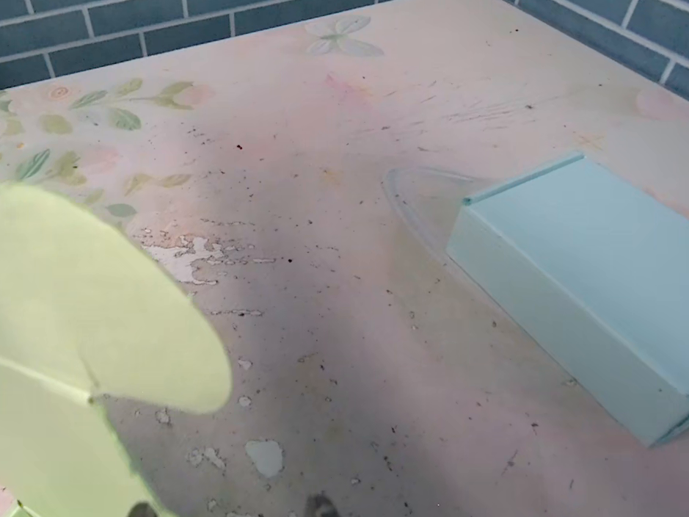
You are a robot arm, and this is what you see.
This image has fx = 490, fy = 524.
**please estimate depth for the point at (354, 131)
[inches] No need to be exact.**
19 inches

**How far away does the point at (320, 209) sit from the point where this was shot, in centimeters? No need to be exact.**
40 centimeters

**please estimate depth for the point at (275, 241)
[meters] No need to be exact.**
0.37 meters

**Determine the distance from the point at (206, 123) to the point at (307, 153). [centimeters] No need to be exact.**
11 centimeters

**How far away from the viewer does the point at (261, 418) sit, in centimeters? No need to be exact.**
28 centimeters

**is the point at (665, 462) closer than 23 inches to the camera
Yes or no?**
yes

